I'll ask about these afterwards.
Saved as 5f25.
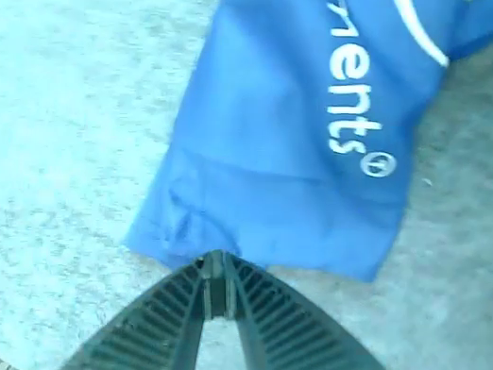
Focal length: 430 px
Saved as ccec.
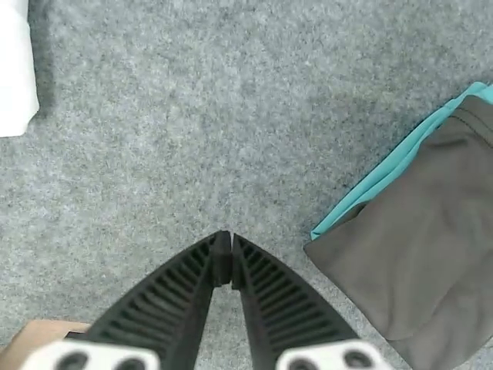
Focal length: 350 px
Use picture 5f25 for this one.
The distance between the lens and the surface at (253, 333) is 9.5 centimetres.
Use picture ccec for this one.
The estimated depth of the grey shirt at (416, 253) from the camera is 24.0 centimetres.
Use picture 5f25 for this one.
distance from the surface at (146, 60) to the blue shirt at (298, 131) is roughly 8.4 centimetres
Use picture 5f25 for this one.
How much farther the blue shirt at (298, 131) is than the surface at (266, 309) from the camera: 7.8 centimetres.
